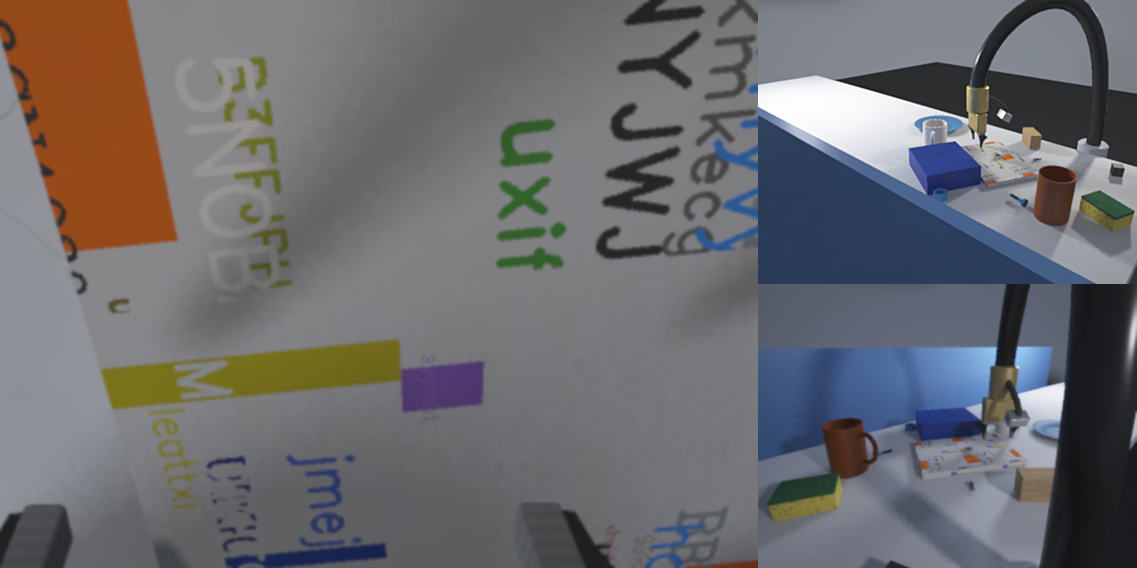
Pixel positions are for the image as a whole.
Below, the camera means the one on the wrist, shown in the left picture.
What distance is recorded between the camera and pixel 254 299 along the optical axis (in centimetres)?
10.1

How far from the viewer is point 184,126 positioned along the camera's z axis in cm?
8.6

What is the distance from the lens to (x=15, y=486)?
13.0 cm

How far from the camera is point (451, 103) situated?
90mm

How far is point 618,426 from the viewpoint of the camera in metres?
0.122

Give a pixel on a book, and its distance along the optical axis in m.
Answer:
[479,248], 0.101 m

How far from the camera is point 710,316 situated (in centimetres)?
11.3

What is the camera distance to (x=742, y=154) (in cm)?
9.9

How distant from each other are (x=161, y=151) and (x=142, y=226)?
11 mm

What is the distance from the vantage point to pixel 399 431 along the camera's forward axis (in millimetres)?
117

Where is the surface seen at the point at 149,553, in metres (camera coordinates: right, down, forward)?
(-0.048, 0.056, 0.144)

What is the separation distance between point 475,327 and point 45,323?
0.230 ft

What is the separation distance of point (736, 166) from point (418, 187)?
42 millimetres

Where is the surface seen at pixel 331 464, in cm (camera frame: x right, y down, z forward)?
(-0.8, 3.0, 11.9)

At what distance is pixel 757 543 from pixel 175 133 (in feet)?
0.424
